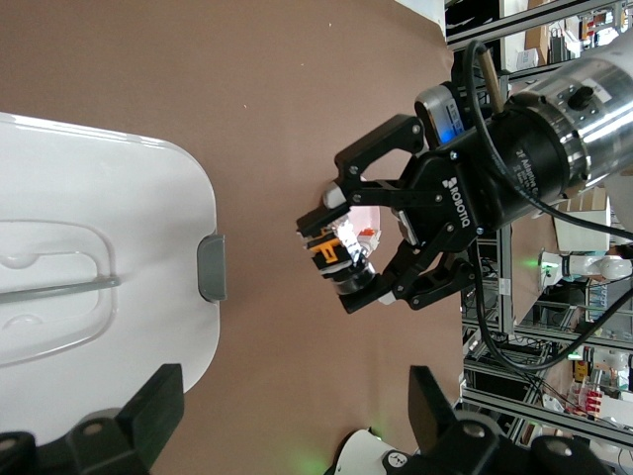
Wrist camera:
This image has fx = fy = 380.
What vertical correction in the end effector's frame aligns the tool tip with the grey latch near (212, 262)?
up by 2.5 centimeters
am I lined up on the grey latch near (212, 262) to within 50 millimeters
no
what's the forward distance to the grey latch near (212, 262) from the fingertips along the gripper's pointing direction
20.3 centimeters
